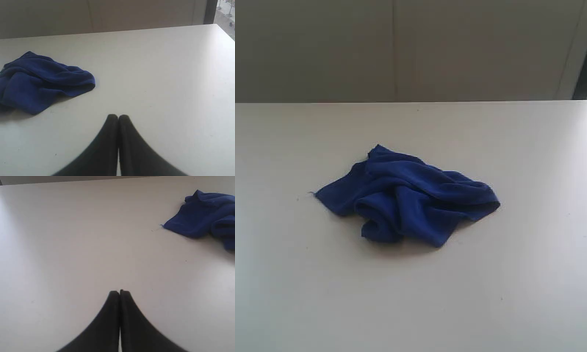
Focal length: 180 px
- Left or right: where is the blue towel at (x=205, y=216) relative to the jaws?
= right
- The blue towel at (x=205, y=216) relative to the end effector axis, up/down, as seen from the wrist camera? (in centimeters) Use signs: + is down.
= -1.1
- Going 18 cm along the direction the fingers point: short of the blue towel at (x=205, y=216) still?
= yes
